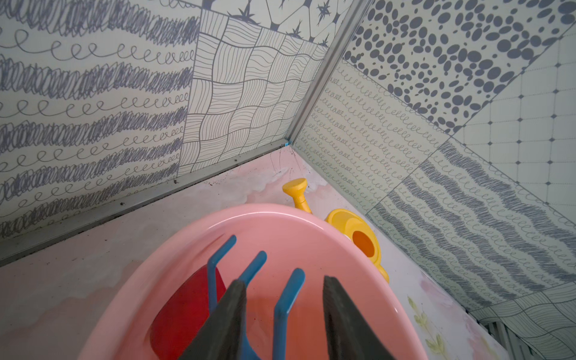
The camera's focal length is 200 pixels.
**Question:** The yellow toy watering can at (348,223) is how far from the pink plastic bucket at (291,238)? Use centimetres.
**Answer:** 14.5 cm.

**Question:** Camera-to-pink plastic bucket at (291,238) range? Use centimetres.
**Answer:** 19.9 cm.

